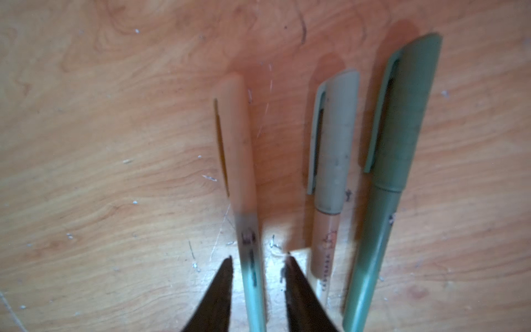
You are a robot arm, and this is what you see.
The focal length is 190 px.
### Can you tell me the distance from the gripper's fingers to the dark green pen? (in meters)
0.106 meters

